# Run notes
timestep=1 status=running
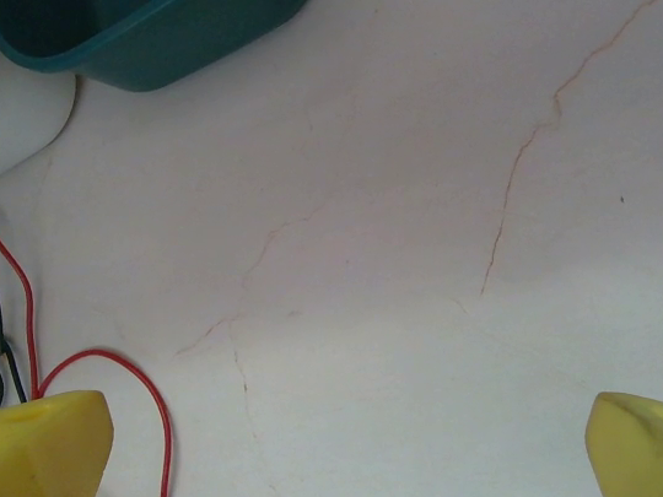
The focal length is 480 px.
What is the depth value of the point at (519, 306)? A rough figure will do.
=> ~19 centimetres
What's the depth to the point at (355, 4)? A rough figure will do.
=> ~23 centimetres
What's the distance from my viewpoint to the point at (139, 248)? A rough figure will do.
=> ~27 centimetres
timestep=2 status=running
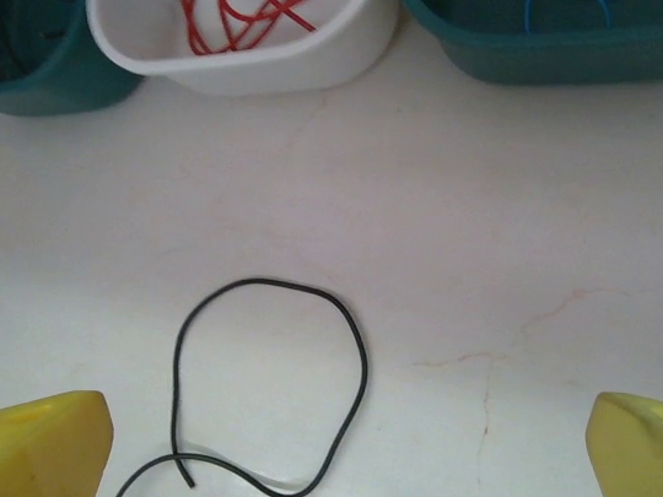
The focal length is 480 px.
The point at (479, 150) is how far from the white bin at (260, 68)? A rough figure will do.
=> ~11 centimetres
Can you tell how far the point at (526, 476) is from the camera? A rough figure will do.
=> ~21 centimetres
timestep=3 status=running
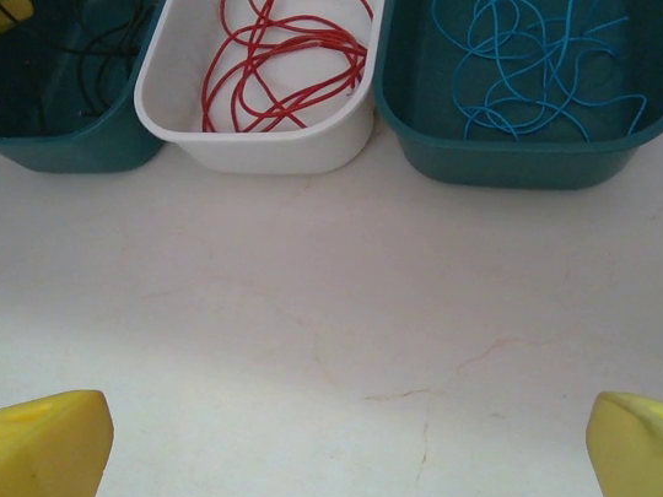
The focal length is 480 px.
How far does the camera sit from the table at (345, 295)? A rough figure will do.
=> ~30 centimetres
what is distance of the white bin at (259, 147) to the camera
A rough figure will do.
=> ~30 centimetres
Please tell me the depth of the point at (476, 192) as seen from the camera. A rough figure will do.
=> ~31 centimetres
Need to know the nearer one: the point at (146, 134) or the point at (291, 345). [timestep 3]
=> The point at (291, 345)
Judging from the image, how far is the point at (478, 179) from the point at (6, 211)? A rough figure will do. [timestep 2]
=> ~33 centimetres
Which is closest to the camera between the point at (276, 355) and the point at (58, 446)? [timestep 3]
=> The point at (58, 446)
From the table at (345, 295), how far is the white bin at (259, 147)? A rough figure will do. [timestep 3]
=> ~11 centimetres
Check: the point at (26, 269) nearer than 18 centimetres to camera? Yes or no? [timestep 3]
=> No
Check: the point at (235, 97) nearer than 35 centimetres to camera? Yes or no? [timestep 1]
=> Yes
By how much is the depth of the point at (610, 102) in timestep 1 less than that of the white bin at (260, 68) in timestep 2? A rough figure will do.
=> 4 centimetres
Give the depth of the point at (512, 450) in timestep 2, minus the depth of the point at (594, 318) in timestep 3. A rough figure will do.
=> -5 centimetres
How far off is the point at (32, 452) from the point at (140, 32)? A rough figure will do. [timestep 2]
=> ~26 centimetres
